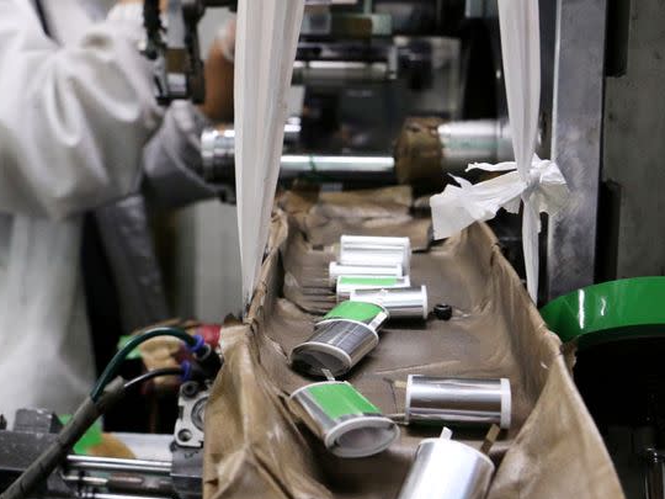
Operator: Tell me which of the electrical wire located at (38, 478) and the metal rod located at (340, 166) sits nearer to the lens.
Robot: electrical wire
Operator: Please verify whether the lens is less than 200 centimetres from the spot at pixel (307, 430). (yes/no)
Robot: yes
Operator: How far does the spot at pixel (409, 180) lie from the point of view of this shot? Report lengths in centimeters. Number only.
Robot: 111.0
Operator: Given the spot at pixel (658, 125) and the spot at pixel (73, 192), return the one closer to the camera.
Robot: spot at pixel (658, 125)
